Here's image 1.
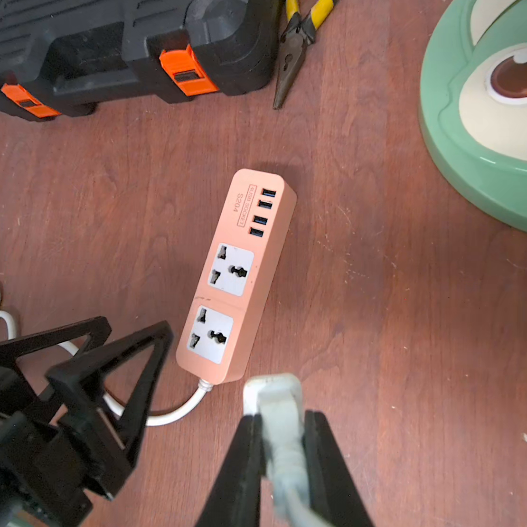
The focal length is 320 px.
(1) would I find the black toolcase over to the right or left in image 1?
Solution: left
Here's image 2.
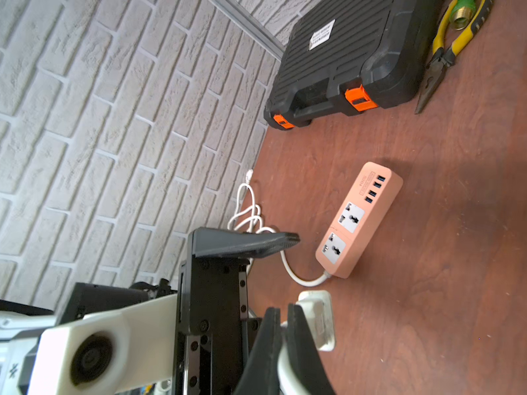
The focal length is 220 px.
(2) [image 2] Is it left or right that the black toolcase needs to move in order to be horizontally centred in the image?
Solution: left
